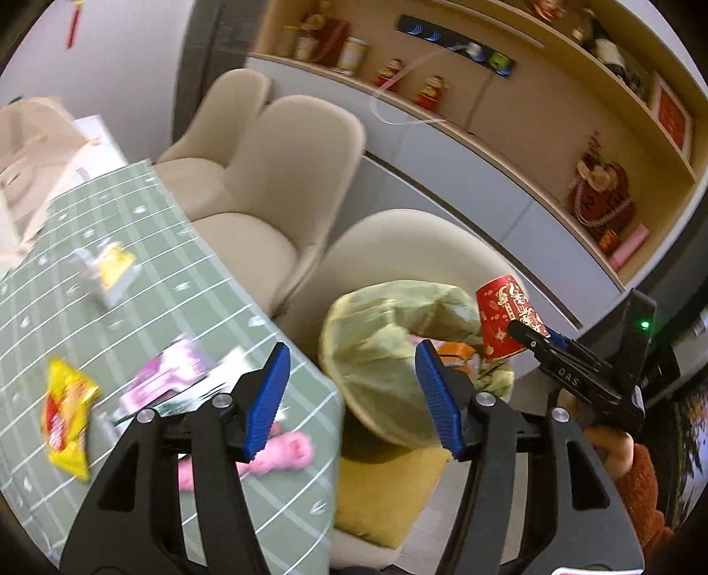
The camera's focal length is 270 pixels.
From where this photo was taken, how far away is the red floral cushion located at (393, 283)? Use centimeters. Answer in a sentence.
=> I don't see any red floral cushion in this image.
How much distance separates the camera from point (194, 348)? Use centimeters. Tell me briefly.
=> About 24.5 cm from the camera.
I need to know which is nearer the camera, point (468, 184) or point (263, 239). Answer in a sentence.
=> The nearer one is point (468, 184).
Find the table and give the pixel.
=> (146, 274)
